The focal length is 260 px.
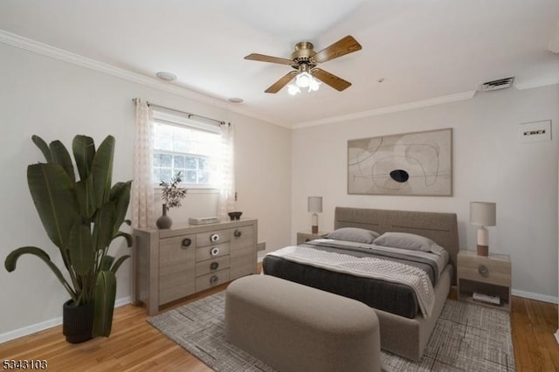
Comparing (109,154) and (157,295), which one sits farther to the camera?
(157,295)

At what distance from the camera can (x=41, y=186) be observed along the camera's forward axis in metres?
1.95

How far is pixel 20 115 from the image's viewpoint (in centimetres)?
233

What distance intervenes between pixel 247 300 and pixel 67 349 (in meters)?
1.53

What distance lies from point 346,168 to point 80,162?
3.72m

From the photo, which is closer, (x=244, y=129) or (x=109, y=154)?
(x=109, y=154)

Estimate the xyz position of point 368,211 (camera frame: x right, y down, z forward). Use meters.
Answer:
(1.41, 0.41, 4.14)

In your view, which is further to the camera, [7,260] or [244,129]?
[244,129]

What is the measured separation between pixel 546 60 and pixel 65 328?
5126 mm

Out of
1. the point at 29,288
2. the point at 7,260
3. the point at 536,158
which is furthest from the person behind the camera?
the point at 536,158

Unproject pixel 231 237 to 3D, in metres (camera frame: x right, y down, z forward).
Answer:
(-0.65, 0.70, 3.50)

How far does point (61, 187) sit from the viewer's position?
200cm

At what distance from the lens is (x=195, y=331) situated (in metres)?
2.39

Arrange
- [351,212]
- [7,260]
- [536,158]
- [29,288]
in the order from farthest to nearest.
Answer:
[351,212]
[536,158]
[29,288]
[7,260]

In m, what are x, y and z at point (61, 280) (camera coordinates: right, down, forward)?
(-1.86, 0.81, 2.22)

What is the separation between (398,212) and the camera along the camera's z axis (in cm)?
389

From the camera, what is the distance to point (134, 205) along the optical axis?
9.88 feet

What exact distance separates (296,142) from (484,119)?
3.00 metres

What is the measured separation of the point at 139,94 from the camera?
3096mm

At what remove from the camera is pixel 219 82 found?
3.21 m

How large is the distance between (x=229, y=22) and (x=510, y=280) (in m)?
3.76

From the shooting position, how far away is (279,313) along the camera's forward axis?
6.06ft

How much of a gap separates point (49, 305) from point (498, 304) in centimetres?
462
